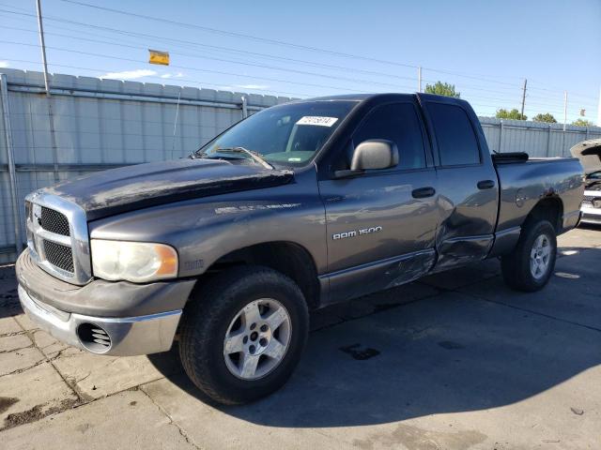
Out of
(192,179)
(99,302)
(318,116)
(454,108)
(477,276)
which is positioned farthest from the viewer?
(477,276)

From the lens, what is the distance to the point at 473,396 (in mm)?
3205

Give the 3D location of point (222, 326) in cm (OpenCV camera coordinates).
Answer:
(-45, 58, 279)

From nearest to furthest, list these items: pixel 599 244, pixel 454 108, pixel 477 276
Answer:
1. pixel 454 108
2. pixel 477 276
3. pixel 599 244

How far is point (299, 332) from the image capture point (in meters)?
3.19

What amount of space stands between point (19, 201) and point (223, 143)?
13.6 ft

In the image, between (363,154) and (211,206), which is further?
(363,154)

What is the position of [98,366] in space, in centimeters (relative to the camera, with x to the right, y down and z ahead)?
(-151, 105, 365)

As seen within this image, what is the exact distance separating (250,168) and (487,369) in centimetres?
226

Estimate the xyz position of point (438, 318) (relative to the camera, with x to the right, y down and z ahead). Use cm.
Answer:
(132, 89, 469)

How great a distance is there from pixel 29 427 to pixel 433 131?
12.1ft

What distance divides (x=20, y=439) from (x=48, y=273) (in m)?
0.95

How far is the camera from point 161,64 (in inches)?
301

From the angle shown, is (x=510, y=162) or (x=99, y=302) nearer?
(x=99, y=302)

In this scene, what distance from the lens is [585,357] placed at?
3803mm

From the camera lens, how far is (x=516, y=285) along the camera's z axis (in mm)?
5402

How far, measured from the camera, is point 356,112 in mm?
3717

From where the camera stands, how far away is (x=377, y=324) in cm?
449

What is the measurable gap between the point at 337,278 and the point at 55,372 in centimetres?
215

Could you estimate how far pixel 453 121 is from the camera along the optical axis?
4574 millimetres

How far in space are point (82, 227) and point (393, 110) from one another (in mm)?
2577

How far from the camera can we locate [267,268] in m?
3.04

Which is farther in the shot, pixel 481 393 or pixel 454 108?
pixel 454 108
